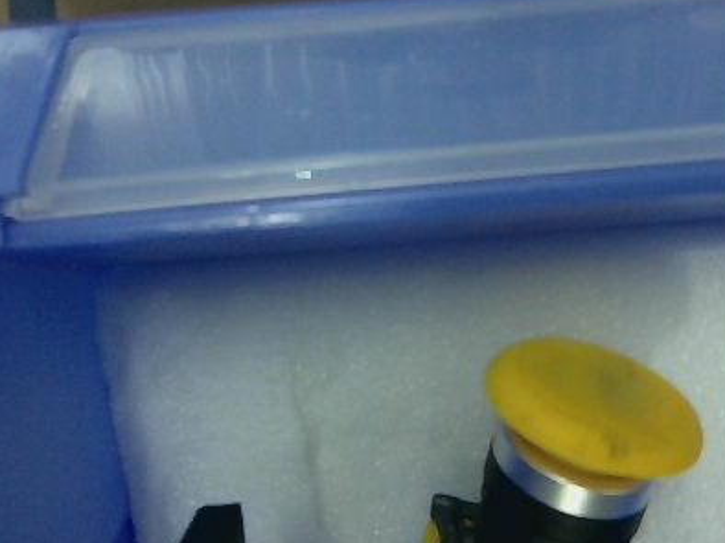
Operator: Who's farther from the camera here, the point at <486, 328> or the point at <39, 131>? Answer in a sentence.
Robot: From the camera's viewpoint, the farther of the point at <486, 328> and the point at <39, 131> is the point at <486, 328>.
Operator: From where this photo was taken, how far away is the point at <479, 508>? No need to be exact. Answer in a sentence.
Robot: The point at <479, 508> sits 167 millimetres from the camera.
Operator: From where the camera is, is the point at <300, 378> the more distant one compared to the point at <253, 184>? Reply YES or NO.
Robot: YES.
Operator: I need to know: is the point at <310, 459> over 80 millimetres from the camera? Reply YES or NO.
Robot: YES.
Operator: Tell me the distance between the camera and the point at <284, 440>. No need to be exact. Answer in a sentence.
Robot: The camera sees the point at <284, 440> at a depth of 178 millimetres.
